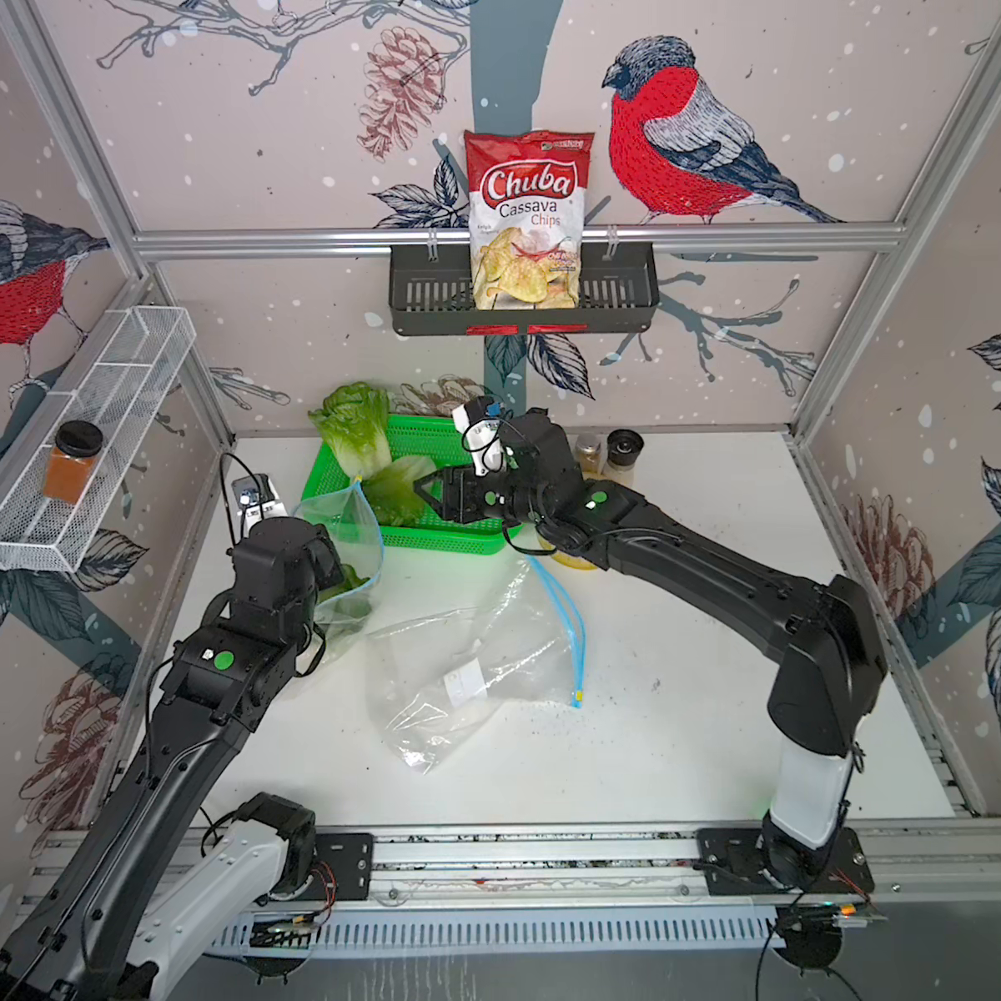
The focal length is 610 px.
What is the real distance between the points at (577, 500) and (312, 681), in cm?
52.0
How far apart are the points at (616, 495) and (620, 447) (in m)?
0.458
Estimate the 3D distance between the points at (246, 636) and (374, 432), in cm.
57.6
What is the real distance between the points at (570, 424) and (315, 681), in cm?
70.4
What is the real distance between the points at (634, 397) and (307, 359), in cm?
65.1
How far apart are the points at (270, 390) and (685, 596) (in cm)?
94.5
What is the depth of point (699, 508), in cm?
111.2
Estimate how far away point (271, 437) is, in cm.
126.3
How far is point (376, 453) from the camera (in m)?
1.081
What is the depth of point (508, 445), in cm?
61.9
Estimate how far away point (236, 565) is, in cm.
51.0
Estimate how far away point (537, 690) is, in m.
0.890
